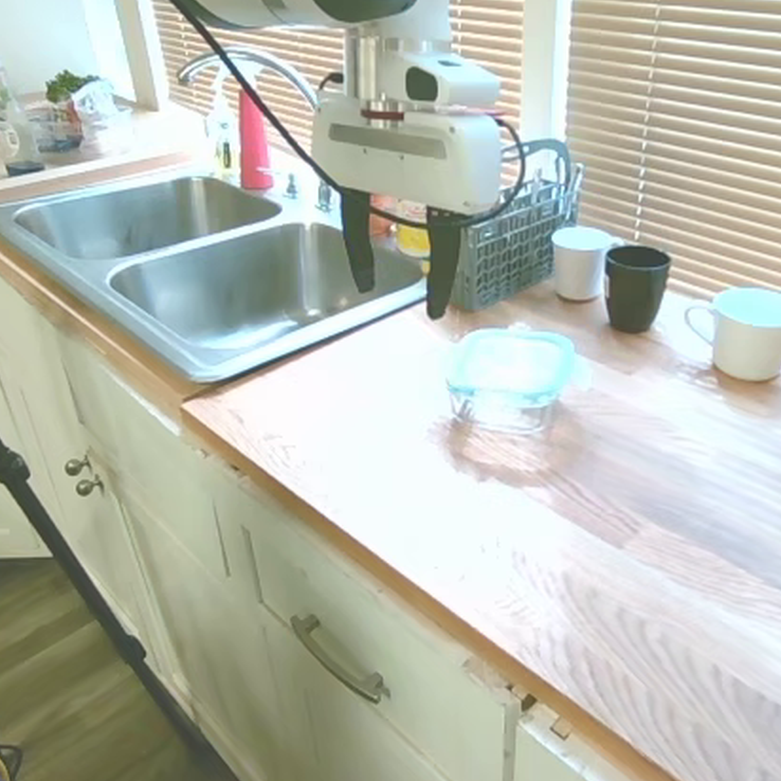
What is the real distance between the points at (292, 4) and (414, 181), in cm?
16.0
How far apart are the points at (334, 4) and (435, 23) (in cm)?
10.5
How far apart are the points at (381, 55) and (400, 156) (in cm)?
7.9
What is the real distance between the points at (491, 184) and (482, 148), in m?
0.029
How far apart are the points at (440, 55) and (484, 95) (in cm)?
5.1
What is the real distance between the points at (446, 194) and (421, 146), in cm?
4.5
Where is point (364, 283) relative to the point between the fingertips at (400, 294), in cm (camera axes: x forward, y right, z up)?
1.6, -3.5, 1.2
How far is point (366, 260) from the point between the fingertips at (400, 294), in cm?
4.7
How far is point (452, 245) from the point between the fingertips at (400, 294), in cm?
8.1
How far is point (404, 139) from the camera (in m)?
0.599
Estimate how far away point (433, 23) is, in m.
0.563
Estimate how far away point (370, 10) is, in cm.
50.0
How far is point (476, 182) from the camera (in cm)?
56.3
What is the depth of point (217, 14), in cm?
54.1
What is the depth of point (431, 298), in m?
0.636
